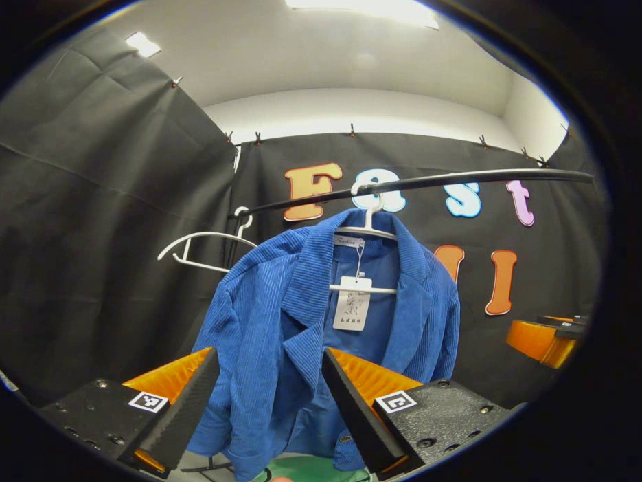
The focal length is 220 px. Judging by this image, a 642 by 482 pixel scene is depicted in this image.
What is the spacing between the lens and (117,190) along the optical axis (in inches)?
16.77

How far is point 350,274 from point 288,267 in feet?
0.326

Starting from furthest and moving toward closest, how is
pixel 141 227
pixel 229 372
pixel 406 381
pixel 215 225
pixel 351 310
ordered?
pixel 215 225 → pixel 141 227 → pixel 351 310 → pixel 229 372 → pixel 406 381

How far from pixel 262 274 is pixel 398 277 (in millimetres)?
203

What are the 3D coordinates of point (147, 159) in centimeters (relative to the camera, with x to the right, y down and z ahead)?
(-57.6, -33.6, 53.2)

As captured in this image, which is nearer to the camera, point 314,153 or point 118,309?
point 118,309

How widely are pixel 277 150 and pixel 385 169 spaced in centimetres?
57.9

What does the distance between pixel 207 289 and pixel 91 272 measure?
567mm

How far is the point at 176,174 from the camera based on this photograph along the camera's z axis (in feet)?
2.251

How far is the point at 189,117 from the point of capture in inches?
27.42

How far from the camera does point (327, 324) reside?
1.019 ft

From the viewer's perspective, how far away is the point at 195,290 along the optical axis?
2.634 ft

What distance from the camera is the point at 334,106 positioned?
172.1 cm

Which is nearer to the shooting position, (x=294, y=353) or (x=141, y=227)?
(x=294, y=353)

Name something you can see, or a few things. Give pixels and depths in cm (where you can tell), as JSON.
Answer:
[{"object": "hanger", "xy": [368, 231]}, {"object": "jacket", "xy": [276, 337], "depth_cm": 24.9}]

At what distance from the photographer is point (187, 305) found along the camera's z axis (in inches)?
29.52

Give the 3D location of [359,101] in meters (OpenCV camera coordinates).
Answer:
(0.462, -1.508, 1.705)

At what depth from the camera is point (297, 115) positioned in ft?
5.744
